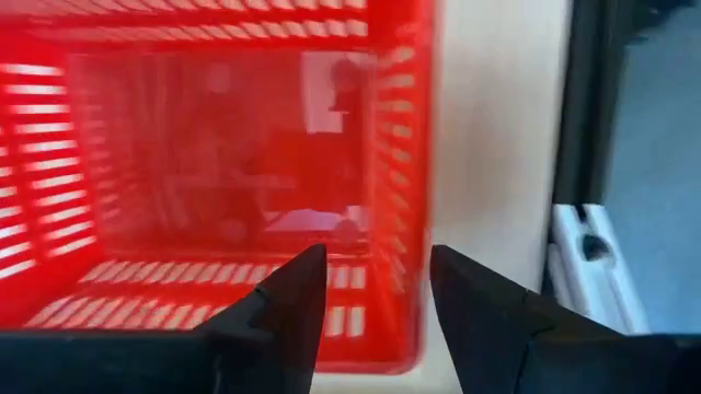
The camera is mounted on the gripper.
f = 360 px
Tool tip moves 10 centimetres along its heading. Still short of the red basket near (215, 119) afterwards? True or false?
False.
To center the red basket on the gripper's axis, what sideways and vertical motion is required in cm?
Left by 6.9 centimetres, then up by 3.6 centimetres.
